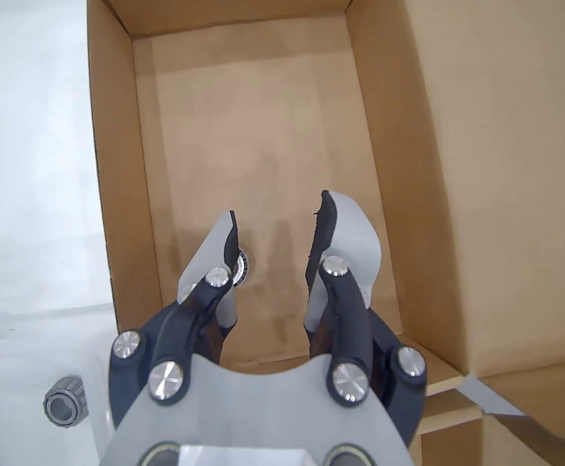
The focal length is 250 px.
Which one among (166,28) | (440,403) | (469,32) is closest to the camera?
(469,32)

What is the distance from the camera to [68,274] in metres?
0.20

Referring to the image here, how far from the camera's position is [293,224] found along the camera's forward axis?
211mm

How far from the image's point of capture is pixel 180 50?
0.20m

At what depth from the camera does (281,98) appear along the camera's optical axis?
0.679 feet

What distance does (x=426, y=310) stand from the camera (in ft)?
0.61

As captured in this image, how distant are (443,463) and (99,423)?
28.9 centimetres

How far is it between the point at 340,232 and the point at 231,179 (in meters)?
0.13

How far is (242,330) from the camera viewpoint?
0.684 ft

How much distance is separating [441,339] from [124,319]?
20.9cm

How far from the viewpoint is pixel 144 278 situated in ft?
0.58

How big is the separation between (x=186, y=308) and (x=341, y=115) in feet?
0.67

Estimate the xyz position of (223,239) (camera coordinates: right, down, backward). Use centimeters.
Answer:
(-2.7, 0.3, -10.8)

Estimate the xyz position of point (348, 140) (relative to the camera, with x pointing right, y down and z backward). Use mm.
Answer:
(57, -81, -213)

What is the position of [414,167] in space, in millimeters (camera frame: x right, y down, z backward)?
(92, -46, -173)

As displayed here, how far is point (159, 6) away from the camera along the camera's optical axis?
0.17m

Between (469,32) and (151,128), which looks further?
(151,128)

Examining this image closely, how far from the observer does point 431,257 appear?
6.85 inches

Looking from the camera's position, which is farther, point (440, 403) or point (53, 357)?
point (53, 357)

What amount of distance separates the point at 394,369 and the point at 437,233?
0.12 m

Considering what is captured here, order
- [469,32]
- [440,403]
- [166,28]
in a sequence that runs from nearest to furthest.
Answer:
[469,32] < [440,403] < [166,28]

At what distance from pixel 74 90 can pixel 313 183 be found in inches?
9.05

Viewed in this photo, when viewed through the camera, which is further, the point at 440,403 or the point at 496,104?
the point at 440,403
